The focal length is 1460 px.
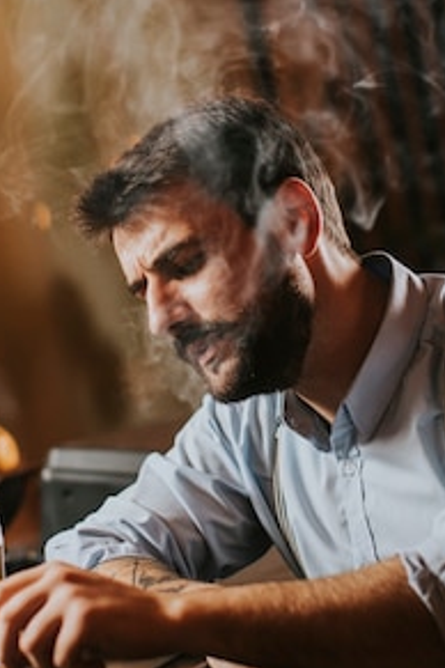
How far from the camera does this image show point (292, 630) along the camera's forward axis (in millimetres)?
1303

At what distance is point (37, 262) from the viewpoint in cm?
395

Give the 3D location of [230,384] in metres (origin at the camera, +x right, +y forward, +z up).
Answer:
(0.01, 1.66, -0.06)

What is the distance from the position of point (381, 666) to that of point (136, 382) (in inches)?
86.0

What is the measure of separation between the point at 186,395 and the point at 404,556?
1.38 metres

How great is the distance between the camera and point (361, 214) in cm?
372

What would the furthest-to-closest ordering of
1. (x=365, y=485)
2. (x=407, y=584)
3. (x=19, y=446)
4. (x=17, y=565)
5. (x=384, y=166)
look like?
(x=384, y=166) → (x=19, y=446) → (x=17, y=565) → (x=365, y=485) → (x=407, y=584)

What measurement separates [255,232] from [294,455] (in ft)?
0.88

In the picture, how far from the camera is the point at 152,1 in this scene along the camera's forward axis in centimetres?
305

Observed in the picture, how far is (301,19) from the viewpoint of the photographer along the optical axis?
448cm

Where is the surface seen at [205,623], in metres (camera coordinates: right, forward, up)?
(-0.02, 1.31, -0.26)

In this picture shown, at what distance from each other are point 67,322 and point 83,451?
1733 mm

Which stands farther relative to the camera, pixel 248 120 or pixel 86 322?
pixel 86 322

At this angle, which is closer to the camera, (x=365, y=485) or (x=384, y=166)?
(x=365, y=485)

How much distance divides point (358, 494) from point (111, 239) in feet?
1.45

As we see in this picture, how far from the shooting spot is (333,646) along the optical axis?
4.29ft

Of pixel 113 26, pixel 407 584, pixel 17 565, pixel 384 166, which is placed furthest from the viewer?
pixel 384 166

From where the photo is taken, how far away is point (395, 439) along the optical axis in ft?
5.39

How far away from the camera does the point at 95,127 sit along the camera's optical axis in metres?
2.67

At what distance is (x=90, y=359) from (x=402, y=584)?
9.15 ft

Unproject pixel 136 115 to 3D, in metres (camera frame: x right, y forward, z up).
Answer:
(-0.15, 2.58, 0.39)

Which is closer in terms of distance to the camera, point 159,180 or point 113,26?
point 159,180

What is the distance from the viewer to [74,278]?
3804 mm
